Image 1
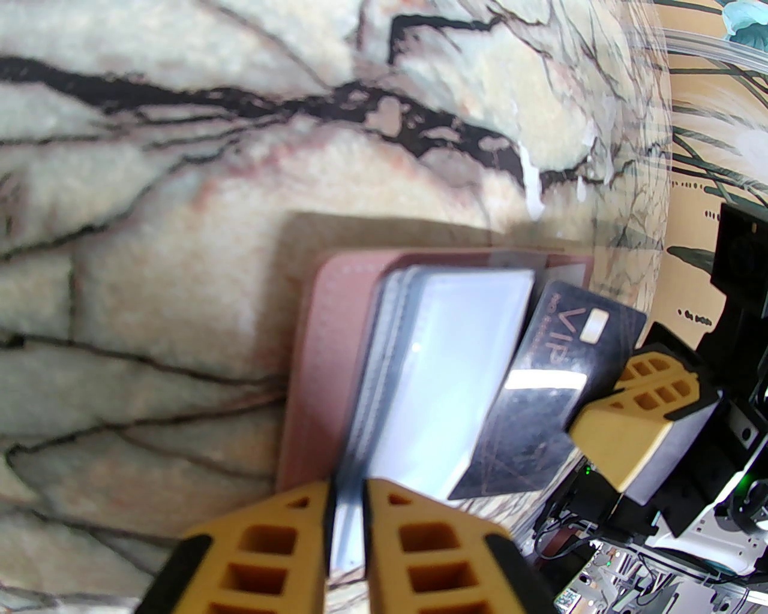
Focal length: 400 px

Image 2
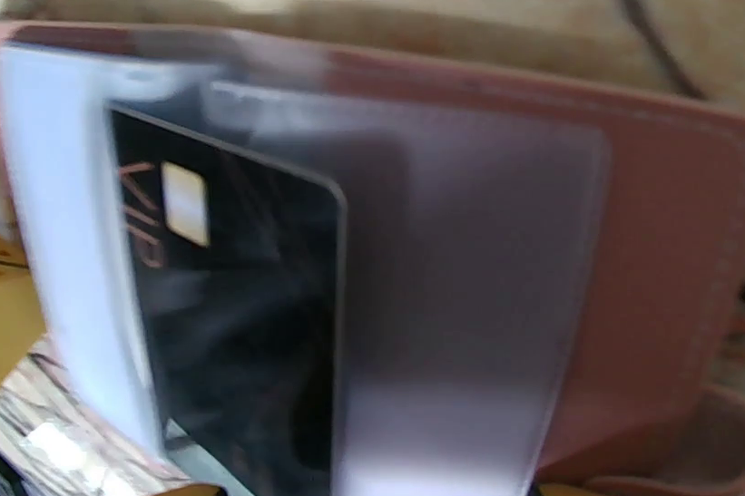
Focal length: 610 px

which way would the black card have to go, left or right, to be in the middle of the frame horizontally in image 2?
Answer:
Right.
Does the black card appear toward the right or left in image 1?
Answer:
Right.
